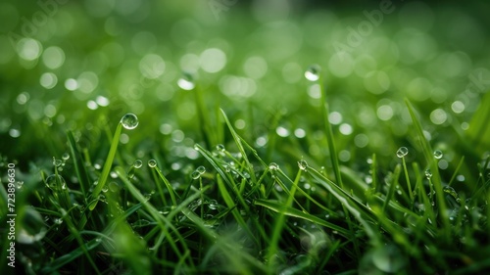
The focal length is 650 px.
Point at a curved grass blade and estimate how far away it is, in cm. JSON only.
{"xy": [300, 215], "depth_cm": 13.4}
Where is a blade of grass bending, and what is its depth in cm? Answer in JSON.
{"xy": [334, 153], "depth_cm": 14.4}
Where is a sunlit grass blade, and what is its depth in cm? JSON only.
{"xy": [432, 168], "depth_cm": 13.1}
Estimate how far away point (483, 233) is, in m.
0.13
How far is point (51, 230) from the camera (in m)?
0.14
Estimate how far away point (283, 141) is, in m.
0.18
